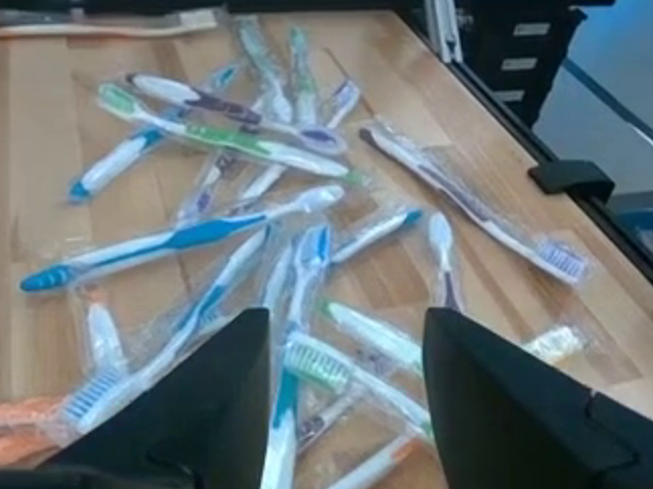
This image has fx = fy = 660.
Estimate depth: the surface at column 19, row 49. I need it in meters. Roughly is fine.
Its depth is about 0.50 m.
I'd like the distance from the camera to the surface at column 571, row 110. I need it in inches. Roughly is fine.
Around 94 in.
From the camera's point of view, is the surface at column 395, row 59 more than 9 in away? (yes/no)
Yes
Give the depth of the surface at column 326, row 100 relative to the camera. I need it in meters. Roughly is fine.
Roughly 0.51 m from the viewpoint.
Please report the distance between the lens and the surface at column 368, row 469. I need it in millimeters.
Roughly 276 mm.
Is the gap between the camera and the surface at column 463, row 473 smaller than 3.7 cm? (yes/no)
No
